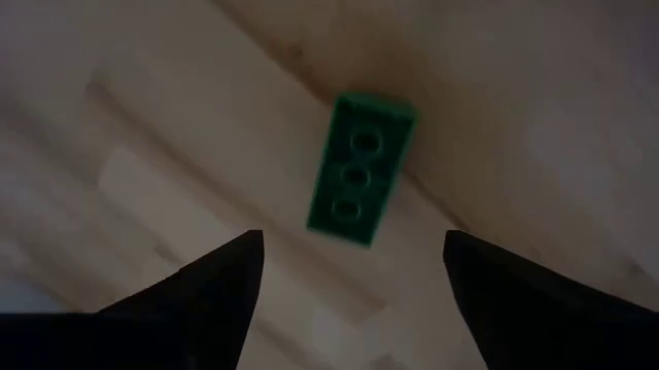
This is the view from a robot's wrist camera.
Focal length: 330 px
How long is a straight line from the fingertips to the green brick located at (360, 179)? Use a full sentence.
Right now, the green brick located at (360, 179) is 1.5 inches from the gripper tips.
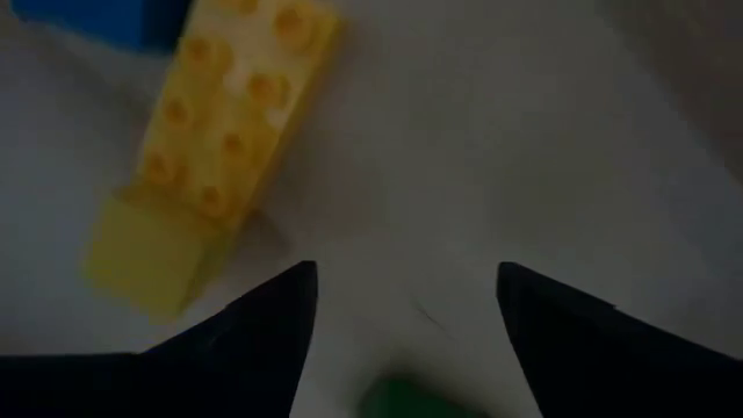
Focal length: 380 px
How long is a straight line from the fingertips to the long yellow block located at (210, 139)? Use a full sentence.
Right now, the long yellow block located at (210, 139) is 2.6 inches from the gripper tips.
